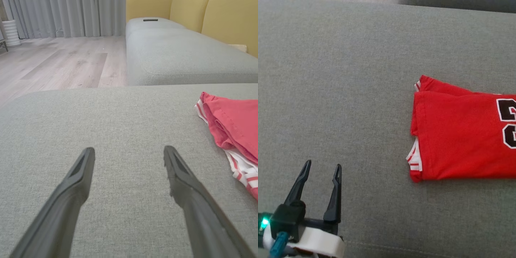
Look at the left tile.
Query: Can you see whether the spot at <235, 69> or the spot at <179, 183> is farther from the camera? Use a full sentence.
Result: Seen from the camera, of the spot at <235, 69> and the spot at <179, 183> the further one is the spot at <235, 69>.
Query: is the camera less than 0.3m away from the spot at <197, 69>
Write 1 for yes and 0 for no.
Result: 0
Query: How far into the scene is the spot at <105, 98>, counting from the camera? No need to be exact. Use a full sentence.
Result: Along the camera's viewing axis, the spot at <105, 98> is 0.39m out.
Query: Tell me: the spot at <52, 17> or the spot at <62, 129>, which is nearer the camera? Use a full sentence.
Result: Of the two, the spot at <52, 17> and the spot at <62, 129>, the one nearest the camera is the spot at <62, 129>.
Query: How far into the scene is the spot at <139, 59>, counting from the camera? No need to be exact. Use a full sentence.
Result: From the lens, the spot at <139, 59> is about 0.82m away.
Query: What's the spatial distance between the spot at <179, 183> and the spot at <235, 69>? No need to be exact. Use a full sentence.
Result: Between the spot at <179, 183> and the spot at <235, 69>, the distance is 0.73m.
